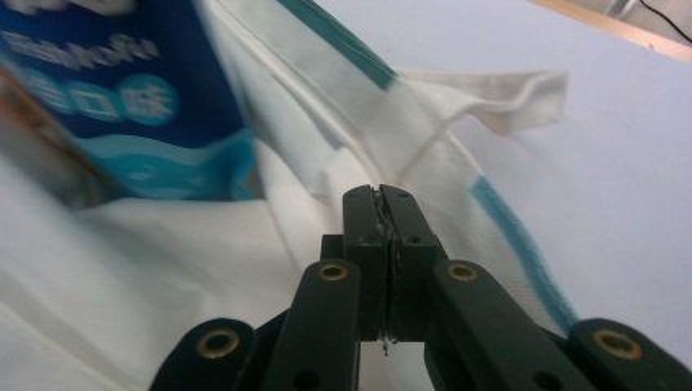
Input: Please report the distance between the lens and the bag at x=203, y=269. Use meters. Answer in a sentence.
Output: In camera coordinates, the bag at x=203, y=269 has a depth of 0.138 m.
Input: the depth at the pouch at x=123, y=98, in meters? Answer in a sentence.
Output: The pouch at x=123, y=98 is at a depth of 0.107 m.
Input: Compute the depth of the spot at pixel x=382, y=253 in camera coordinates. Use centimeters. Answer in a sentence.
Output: From the lens, the spot at pixel x=382, y=253 is about 7.9 cm away.
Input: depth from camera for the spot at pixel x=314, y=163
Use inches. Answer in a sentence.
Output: From the lens, the spot at pixel x=314, y=163 is about 5.9 in away.
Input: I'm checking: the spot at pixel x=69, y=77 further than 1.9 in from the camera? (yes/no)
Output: Yes
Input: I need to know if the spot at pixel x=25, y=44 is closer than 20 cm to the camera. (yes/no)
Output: Yes
